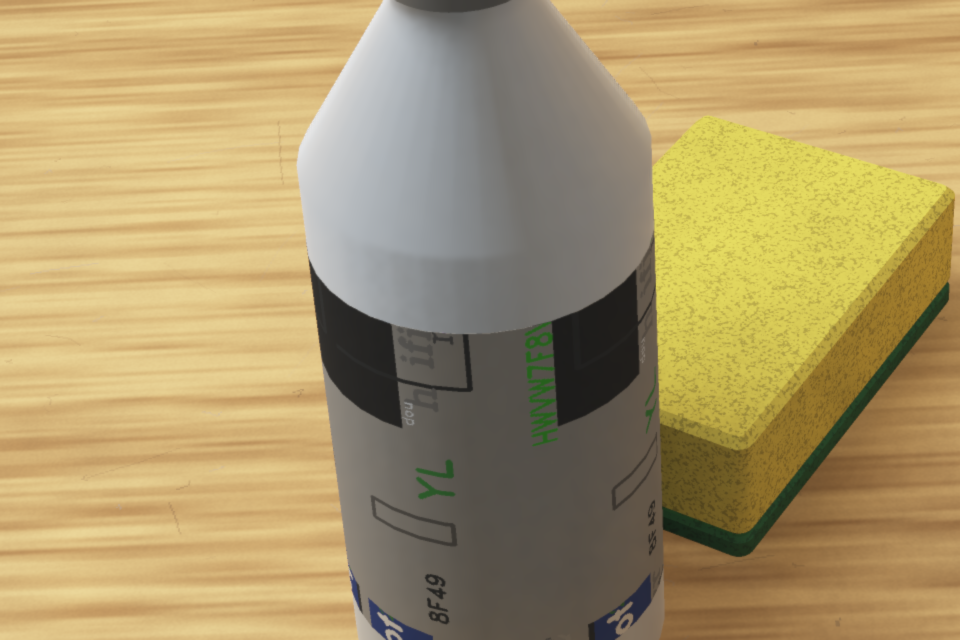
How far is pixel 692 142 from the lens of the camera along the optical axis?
0.639m

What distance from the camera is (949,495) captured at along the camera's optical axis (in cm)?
58.5

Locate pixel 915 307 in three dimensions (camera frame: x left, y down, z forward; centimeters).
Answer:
(-10.2, -0.3, 61.8)

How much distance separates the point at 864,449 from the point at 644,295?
0.401ft

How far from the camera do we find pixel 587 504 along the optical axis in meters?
0.509

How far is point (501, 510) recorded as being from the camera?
50.3cm

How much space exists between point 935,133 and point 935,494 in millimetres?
141

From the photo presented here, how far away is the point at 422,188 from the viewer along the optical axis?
1.526ft

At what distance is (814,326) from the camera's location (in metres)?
0.581

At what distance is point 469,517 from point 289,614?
0.080 meters

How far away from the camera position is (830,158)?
24.81 inches

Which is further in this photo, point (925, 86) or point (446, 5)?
point (925, 86)

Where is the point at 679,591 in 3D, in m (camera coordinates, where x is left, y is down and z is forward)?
(-0.043, 0.058, 0.567)

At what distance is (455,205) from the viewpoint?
464 mm

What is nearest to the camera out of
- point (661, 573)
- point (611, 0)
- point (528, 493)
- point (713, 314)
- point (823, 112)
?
point (528, 493)

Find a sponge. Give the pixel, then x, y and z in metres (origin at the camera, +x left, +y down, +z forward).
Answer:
(778, 314), at (-0.066, -0.001, 0.585)

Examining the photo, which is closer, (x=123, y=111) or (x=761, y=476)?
(x=761, y=476)

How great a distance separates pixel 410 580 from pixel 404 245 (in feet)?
0.276
